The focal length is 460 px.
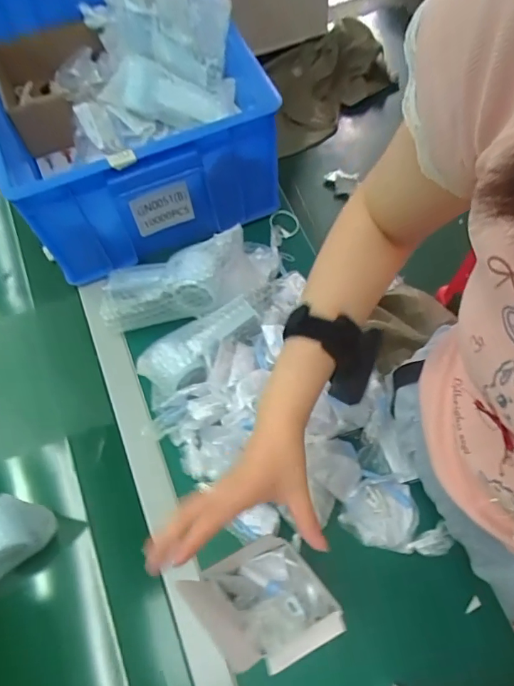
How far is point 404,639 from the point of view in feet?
1.394

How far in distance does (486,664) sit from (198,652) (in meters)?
0.303

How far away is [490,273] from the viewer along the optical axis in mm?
223

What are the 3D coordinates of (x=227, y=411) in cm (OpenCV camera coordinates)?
(-3.3, 9.0, 54.8)

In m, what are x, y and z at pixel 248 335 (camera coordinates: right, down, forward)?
(-0.009, 0.001, 0.613)

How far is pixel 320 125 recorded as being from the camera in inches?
80.93

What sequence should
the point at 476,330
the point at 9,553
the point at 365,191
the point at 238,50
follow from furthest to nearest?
the point at 238,50, the point at 9,553, the point at 365,191, the point at 476,330

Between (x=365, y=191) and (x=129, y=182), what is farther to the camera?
(x=129, y=182)

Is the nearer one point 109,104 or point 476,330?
point 476,330

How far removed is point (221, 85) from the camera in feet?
2.373

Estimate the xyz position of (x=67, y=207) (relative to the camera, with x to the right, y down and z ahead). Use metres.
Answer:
(-0.223, -0.147, 0.614)

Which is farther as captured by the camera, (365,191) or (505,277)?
(365,191)

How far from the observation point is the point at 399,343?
4.159ft

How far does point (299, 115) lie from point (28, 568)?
2.044m

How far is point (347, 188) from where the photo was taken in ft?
6.198

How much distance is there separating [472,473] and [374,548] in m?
0.210

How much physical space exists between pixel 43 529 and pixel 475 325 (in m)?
0.505

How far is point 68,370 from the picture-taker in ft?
2.660

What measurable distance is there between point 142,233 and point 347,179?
1.361m

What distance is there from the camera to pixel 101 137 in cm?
76.3

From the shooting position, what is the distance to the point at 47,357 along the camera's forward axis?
0.788m

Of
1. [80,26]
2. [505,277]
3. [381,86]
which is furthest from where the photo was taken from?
[381,86]
